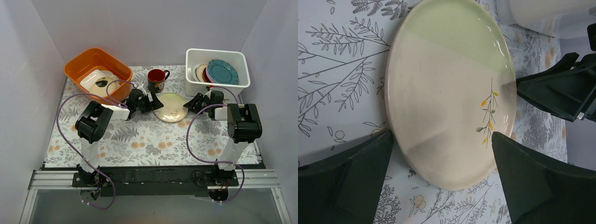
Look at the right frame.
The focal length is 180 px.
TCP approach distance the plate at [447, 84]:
2.5 inches.
